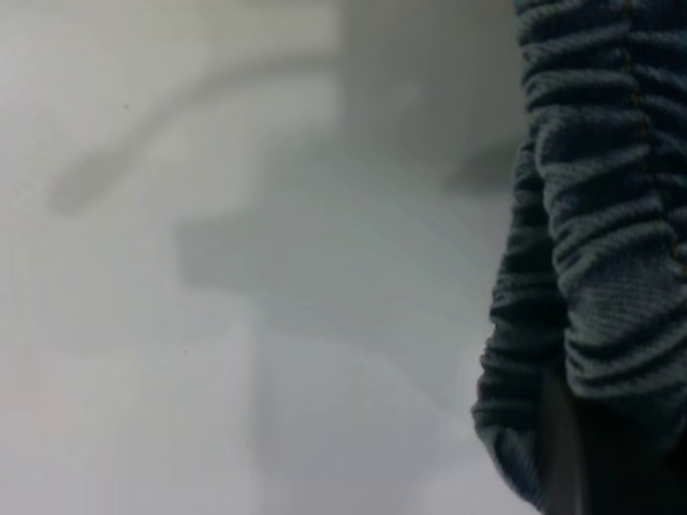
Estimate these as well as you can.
Tell me how far into the scene the point at 2,133 sits, measured from the camera. Use inches.

About 10.2 in.

Tell me how far into the scene the point at 8,216 sits, measured from the camera. Use inches.

About 10.6 in.

Tell me how far into the scene the point at 633,496 sits, measured from the camera. Use inches.

About 3.2 in.

Tell me how far into the scene the point at 330,409 sits, measured from the camera. Use inches.

About 11.5 in.

Tell me how far into the scene the point at 301,470 sits, measured from the camera. Use inches.

About 11.8 in.

Tell me how far into the scene the point at 392,486 sits, measured from the camera. Use inches.

About 11.8 in.

From this vantage point, how far off is the point at 442,21? Use inches.

About 9.9 in.

